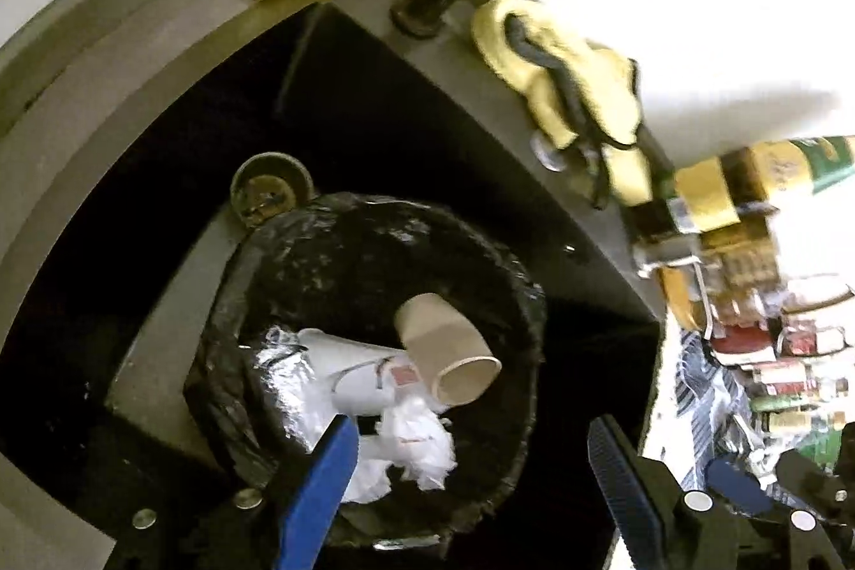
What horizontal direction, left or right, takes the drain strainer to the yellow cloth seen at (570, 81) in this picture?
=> right
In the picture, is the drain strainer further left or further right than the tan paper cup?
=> left
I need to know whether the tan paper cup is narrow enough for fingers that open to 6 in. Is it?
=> yes
